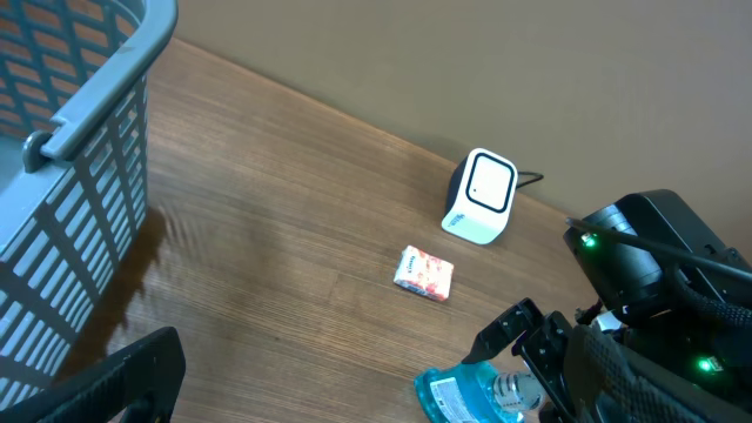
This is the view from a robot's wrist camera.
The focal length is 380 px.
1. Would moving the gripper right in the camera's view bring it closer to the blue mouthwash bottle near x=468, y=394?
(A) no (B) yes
(B) yes
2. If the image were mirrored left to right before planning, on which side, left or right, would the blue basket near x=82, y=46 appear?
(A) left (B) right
(B) right
